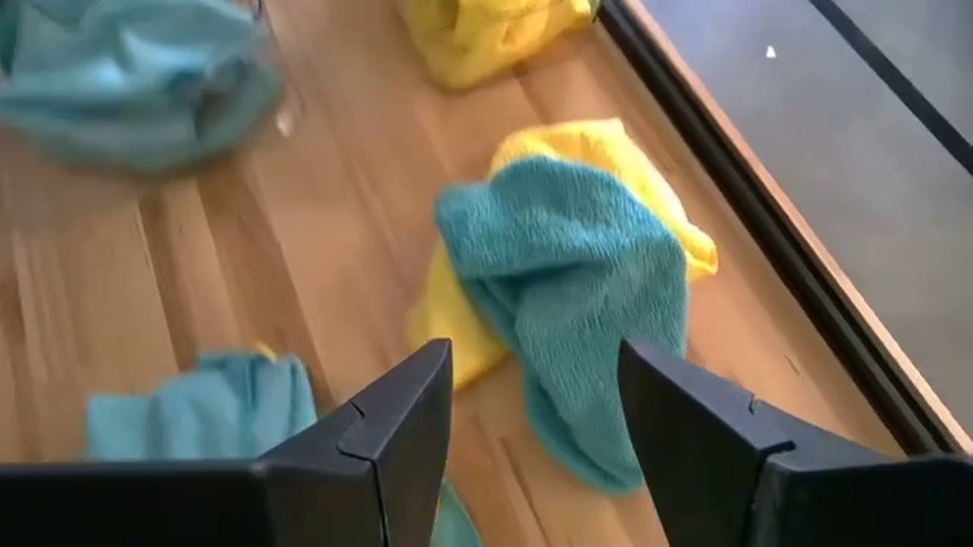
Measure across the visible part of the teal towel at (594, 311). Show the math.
Real span ≈ 11.2 cm
Endpoints: (516, 351), (684, 266)
Apparent span = √((684 - 516)² + (351 - 266)²) = 188 px
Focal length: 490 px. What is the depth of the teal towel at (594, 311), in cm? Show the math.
Depth = focal length · real span / apparent span = 490 · 11.2 / 188 = 29.2 cm
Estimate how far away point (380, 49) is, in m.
0.425
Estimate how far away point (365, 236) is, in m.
0.362
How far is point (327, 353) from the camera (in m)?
0.331
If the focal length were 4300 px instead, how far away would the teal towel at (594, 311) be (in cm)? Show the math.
Depth = focal length · real span / apparent span = 4300 · 11.2 / 188 = 256.2 cm
